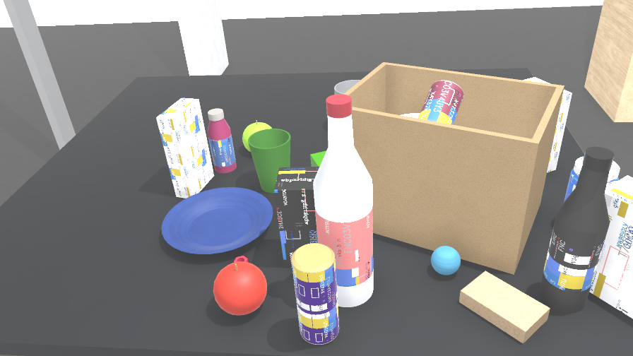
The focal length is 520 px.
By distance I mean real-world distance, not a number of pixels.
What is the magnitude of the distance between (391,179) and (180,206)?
0.391 meters

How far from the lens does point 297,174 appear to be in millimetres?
760

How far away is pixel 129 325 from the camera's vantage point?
728mm

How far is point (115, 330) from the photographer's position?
72.1 centimetres

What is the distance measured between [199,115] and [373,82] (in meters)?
0.333

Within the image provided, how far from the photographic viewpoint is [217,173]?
1.063 m

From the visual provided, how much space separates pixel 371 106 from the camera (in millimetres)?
897

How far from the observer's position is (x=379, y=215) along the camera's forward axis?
2.756 ft

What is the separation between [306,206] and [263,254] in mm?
146

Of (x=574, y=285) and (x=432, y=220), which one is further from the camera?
(x=432, y=220)

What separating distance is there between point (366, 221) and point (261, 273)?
0.564ft

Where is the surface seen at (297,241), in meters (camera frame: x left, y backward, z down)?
(0.029, -0.777, 0.095)

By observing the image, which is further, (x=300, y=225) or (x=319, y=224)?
(x=300, y=225)

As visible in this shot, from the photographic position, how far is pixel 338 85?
3.753 feet

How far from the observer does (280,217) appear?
2.477 ft

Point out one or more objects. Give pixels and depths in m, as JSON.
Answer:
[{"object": "bottle", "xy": [220, 142], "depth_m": 1.024}, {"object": "ball", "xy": [445, 260], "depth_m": 0.746}, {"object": "box", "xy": [186, 147], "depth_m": 0.942}, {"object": "plate", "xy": [217, 220], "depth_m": 0.917}]

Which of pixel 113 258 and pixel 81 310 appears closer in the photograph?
pixel 81 310

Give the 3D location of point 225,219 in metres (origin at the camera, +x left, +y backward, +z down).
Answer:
(0.161, -0.919, 0.074)
